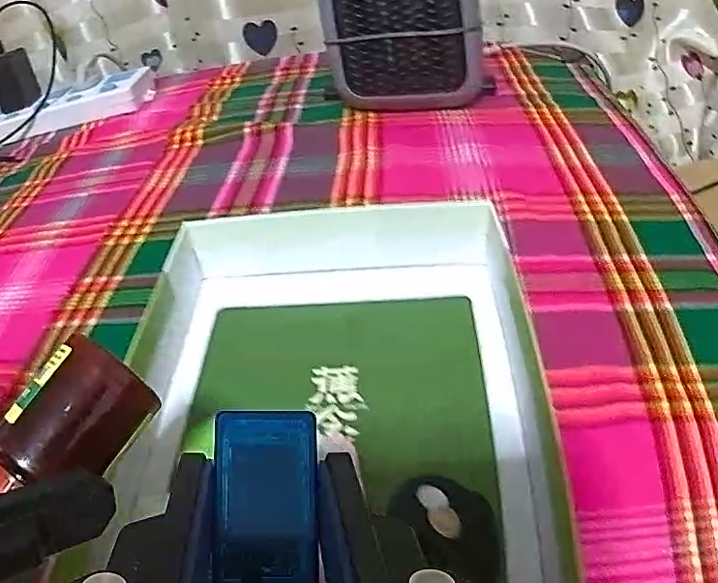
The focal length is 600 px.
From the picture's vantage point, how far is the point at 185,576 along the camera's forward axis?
7.7 centimetres

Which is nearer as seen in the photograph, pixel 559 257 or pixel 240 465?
pixel 240 465

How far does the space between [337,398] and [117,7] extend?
2.414 ft

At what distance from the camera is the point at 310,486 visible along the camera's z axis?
0.114 metres

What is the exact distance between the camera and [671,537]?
0.167 m

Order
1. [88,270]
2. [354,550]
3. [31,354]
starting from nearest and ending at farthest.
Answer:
[354,550] < [31,354] < [88,270]

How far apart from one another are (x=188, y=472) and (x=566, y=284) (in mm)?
214

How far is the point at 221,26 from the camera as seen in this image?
0.696 m

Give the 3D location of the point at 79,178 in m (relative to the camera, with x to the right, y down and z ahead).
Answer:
(-0.222, -0.095, 0.438)

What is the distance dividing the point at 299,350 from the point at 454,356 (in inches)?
2.58

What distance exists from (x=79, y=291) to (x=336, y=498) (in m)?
0.263

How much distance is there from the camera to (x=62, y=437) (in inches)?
4.84

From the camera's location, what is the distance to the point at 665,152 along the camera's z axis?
0.743 m

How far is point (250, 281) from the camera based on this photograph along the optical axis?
0.288 meters

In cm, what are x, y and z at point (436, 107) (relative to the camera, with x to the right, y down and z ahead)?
(6.3, -14.2, 44.6)

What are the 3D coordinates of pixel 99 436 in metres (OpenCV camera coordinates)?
(-0.061, 0.034, 0.128)

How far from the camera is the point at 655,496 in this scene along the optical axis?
18.0cm

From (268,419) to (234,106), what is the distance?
44.0 cm

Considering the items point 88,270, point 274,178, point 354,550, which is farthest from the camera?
point 274,178

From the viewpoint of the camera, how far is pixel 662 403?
20.9 cm

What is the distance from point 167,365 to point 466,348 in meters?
0.125

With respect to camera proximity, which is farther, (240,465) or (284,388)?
(284,388)

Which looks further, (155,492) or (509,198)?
(509,198)
